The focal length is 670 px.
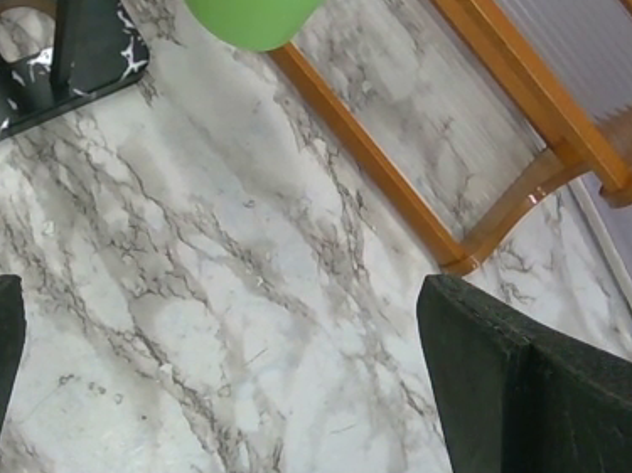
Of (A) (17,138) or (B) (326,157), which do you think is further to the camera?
(B) (326,157)

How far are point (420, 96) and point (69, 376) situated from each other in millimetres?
364

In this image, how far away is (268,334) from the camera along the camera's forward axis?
47.9 cm

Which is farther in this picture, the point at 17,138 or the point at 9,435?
the point at 17,138

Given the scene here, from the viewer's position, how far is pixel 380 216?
1.766 feet

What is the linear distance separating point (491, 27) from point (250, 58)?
0.190 meters

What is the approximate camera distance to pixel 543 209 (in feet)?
2.017

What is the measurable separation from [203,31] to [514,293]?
337mm

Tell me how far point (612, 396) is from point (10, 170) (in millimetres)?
421

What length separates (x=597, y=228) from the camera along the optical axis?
25.29 inches

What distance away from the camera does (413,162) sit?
1.847 feet

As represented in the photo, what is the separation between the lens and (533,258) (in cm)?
59.7

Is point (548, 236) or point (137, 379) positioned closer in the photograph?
point (137, 379)

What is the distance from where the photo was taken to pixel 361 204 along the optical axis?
534 millimetres

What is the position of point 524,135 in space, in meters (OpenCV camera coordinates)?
(0.189, -0.093, 0.621)

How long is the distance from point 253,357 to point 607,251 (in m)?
0.364

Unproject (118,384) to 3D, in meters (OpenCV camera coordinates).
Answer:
(-0.129, 0.097, 0.428)

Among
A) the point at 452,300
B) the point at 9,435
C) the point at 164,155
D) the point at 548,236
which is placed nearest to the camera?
the point at 452,300

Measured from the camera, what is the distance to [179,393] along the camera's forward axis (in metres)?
0.444

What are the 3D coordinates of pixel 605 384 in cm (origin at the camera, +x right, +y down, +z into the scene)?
(3.6, 1.9, 8.8)

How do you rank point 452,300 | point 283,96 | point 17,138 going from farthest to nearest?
point 283,96 > point 17,138 > point 452,300

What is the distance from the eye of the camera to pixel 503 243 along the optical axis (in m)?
0.587

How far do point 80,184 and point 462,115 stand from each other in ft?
1.103
